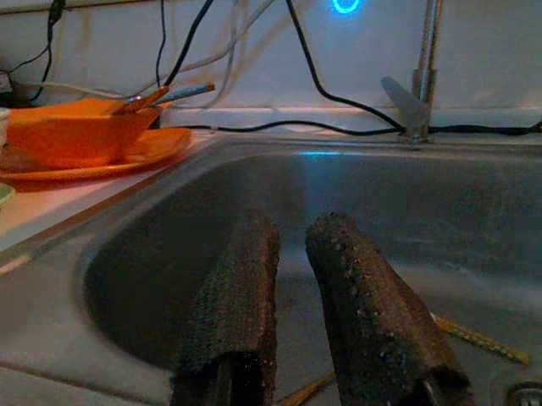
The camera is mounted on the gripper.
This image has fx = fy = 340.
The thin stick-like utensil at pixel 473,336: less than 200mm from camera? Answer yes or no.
No.

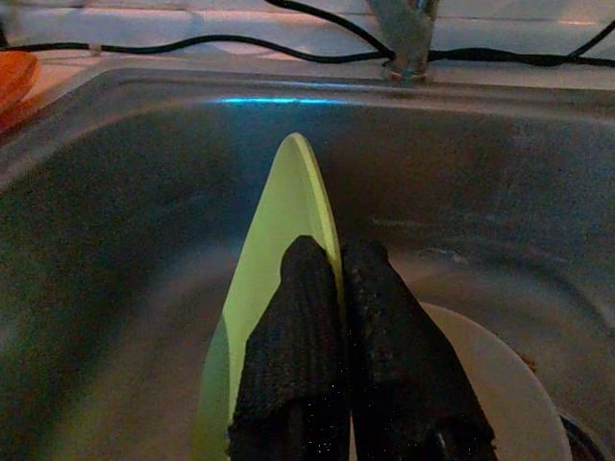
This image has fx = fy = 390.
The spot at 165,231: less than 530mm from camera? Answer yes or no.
Yes.

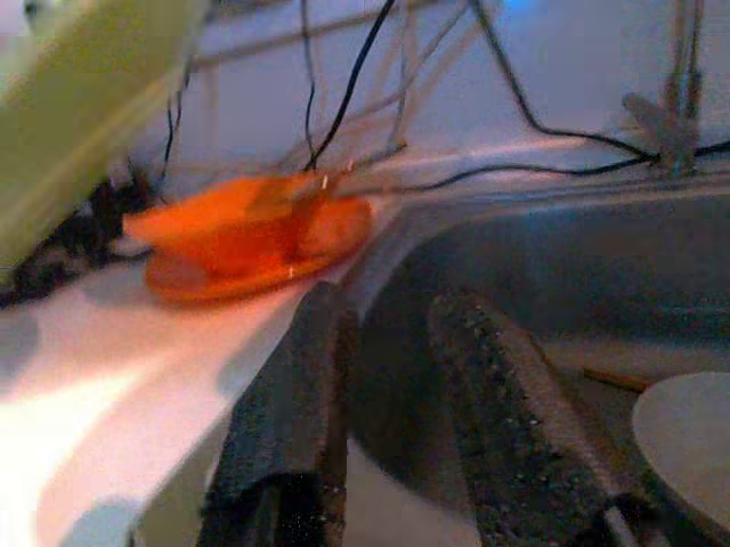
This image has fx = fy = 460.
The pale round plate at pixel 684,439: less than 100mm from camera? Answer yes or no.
No.

